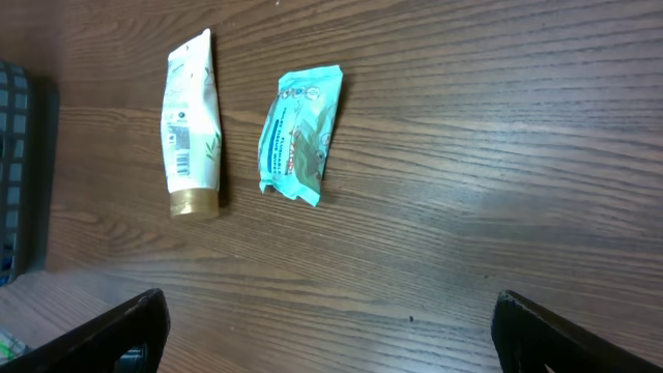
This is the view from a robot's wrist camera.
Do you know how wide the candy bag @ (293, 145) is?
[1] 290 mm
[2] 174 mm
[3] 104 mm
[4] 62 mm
4
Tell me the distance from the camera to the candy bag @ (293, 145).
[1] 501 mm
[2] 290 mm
2
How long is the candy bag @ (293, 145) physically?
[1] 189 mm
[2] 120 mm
2
